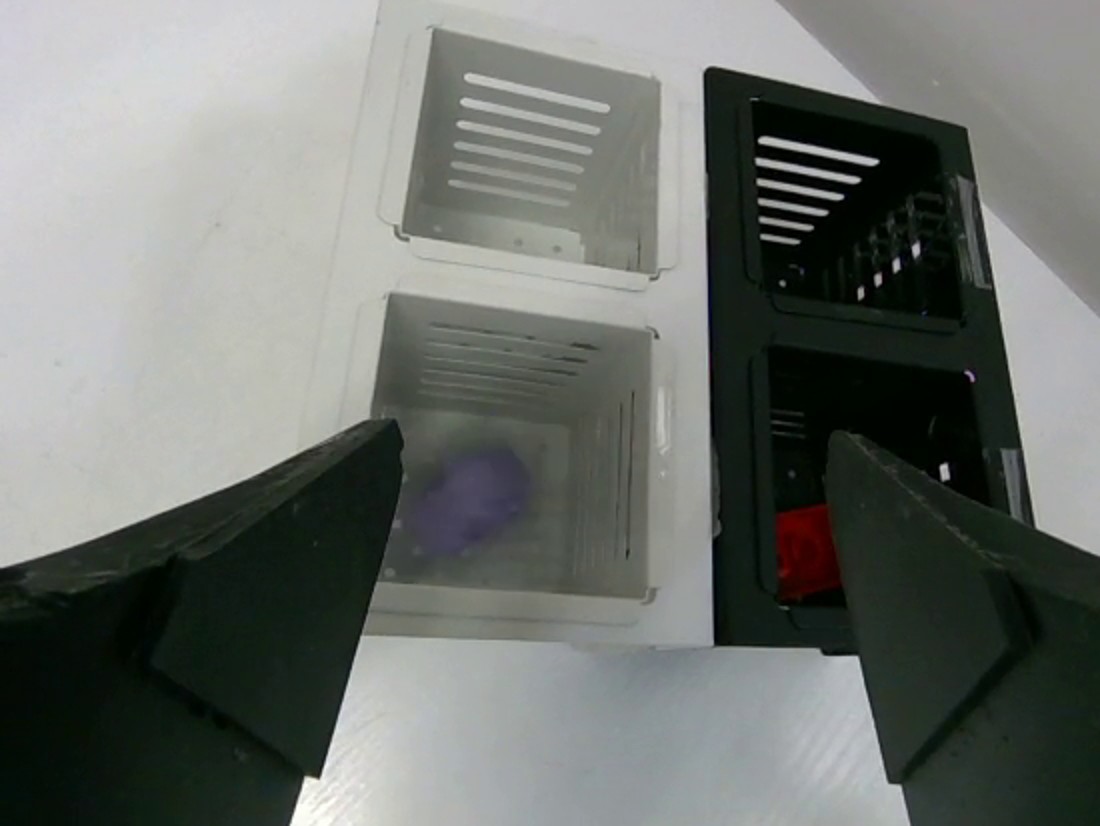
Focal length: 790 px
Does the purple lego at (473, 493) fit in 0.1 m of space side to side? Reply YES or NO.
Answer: YES
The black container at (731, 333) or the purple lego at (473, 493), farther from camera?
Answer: the purple lego
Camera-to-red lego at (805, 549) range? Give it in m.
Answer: 0.299 m
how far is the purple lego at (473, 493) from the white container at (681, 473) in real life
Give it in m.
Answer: 0.122 m
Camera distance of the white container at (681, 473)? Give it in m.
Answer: 0.214 m
